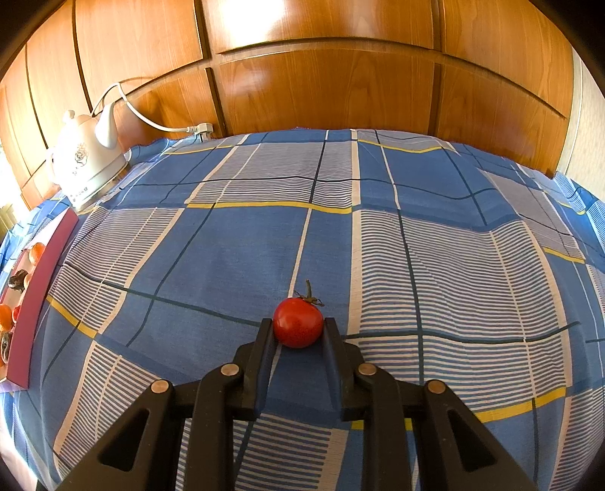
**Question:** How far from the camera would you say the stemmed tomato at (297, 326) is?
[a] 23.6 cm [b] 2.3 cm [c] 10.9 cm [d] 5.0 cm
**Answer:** [c]

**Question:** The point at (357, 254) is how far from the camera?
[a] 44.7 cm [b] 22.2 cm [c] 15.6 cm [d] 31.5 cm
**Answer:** [c]

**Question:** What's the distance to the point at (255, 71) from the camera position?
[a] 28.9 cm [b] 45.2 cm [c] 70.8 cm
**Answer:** [a]

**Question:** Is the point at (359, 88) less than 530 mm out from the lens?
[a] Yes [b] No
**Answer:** [a]

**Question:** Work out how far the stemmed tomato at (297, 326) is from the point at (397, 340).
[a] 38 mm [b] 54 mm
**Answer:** [b]

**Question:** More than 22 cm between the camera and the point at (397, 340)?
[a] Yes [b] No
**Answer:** [b]

